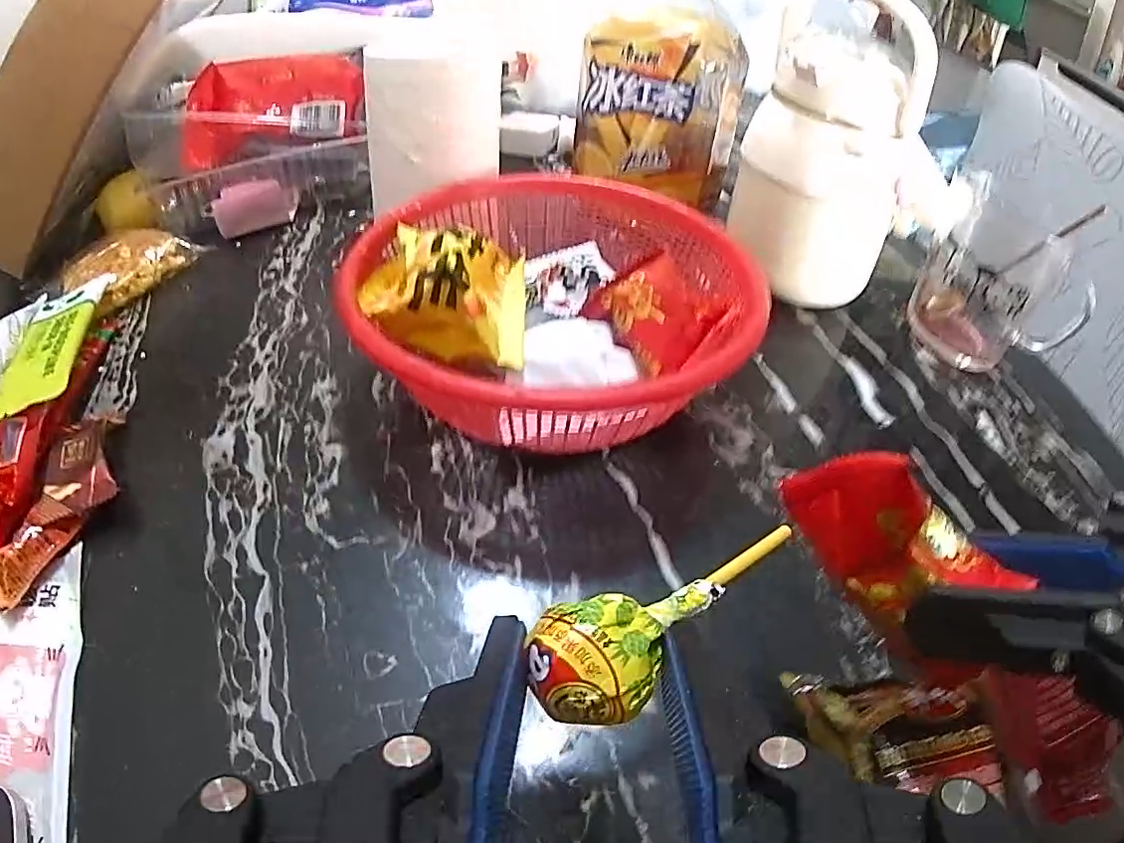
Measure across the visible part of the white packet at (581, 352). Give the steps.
Actual size ≈ 4.4 cm
Edges: (524, 354), (629, 351)
Size in the image = sqrt((629 - 524)^2 + (354 - 351)^2) = 105 px
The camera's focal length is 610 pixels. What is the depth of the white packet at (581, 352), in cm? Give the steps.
Distance = focal length * actual size / size in the image = 610 * 4.4 / 105 = 25.6 cm
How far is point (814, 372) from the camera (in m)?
0.304
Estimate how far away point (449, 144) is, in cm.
27.8
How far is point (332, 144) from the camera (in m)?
0.352
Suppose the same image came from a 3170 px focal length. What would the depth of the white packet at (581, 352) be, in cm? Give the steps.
Distance = focal length * actual size / size in the image = 3170 * 4.4 / 105 = 132.8 cm
